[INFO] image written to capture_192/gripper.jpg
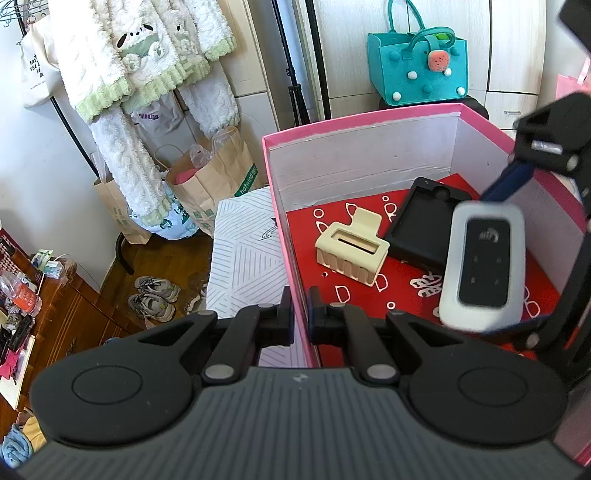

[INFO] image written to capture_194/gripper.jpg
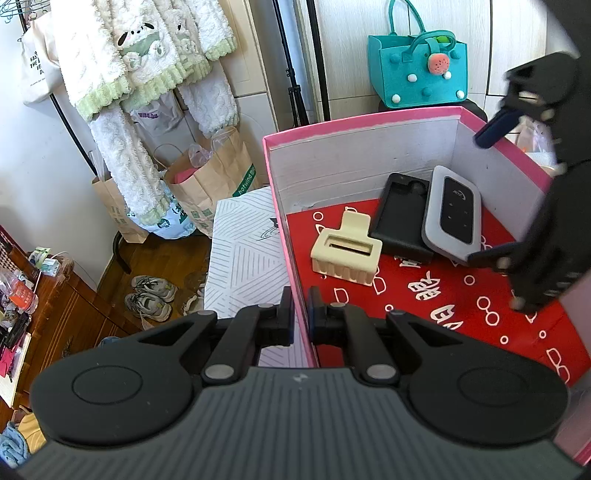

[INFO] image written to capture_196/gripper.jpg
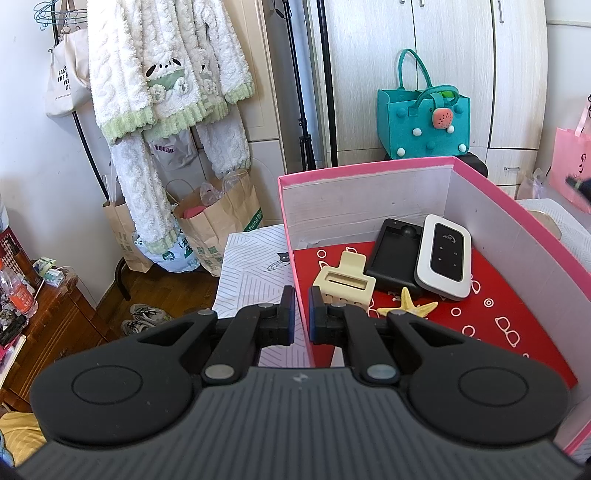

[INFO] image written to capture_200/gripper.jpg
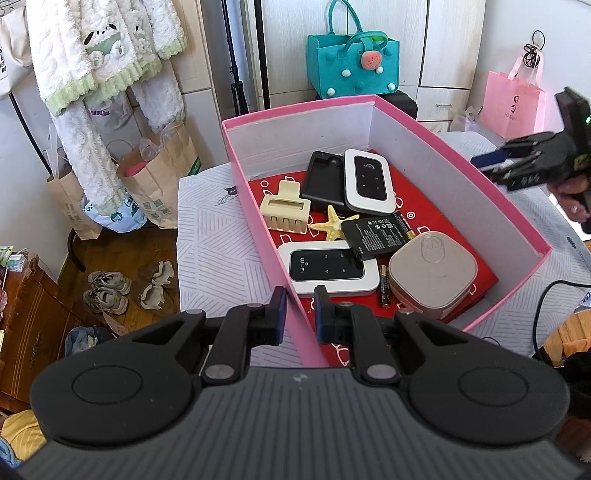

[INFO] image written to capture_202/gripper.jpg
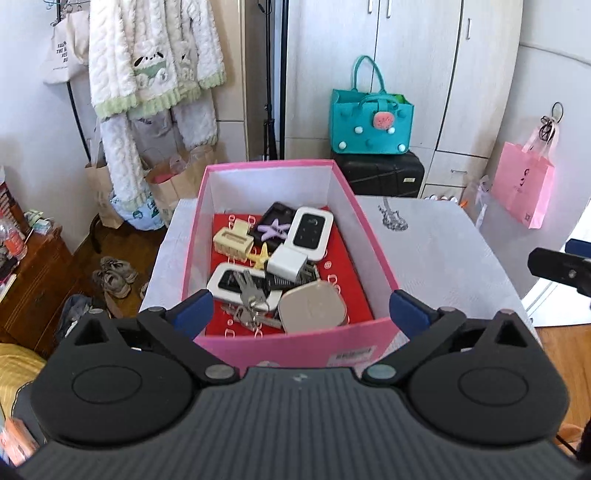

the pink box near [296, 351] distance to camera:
22.8 cm.
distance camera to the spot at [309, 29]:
82.5 cm.
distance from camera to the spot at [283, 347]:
21.9 cm.
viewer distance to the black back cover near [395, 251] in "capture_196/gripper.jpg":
27.5 cm.
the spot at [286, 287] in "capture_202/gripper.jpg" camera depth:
34.3 cm.
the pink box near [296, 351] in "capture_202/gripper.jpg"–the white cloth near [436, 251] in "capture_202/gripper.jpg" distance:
33.4 cm.
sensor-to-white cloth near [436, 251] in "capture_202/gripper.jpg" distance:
44.4 cm.
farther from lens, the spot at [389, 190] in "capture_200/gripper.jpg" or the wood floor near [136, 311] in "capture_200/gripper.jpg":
The wood floor near [136, 311] in "capture_200/gripper.jpg".
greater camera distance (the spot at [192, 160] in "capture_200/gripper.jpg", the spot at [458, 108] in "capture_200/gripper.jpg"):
The spot at [458, 108] in "capture_200/gripper.jpg".
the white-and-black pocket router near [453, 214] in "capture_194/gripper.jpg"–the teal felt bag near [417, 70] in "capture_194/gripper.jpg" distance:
63.5 cm.
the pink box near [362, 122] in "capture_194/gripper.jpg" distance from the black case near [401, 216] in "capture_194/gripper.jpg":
9.2 cm.
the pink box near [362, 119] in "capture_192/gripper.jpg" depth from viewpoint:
22.8 cm.
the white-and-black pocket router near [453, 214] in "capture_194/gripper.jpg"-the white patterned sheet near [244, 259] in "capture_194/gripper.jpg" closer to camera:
The white-and-black pocket router.
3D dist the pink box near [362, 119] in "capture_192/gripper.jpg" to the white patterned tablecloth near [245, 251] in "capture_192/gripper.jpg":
17.1 cm.
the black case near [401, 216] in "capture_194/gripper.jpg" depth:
24.2 cm.
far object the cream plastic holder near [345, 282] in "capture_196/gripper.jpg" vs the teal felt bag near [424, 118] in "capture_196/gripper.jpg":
The teal felt bag.
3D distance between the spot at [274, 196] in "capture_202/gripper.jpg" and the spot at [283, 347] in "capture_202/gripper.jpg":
28.6 cm.
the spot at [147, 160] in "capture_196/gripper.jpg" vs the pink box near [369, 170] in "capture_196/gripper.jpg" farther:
The spot at [147, 160] in "capture_196/gripper.jpg".
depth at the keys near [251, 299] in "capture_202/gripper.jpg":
32.7 cm.
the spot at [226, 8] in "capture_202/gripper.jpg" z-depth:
83.2 cm.
